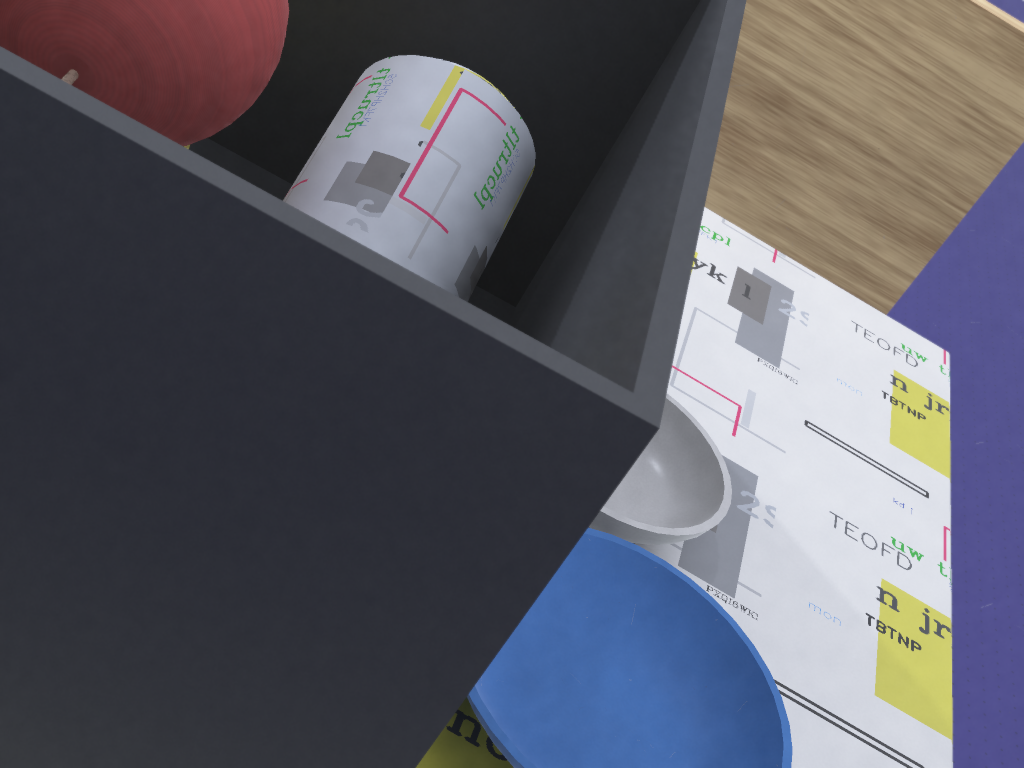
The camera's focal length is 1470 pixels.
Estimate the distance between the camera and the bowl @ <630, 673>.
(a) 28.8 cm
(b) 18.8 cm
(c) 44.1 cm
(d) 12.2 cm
(c)
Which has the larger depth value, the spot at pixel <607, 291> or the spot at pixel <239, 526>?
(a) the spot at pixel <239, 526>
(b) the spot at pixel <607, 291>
(b)
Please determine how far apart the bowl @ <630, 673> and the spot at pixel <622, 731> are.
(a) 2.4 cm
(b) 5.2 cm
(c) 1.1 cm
(a)
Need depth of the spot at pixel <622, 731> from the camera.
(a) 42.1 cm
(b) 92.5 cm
(a)
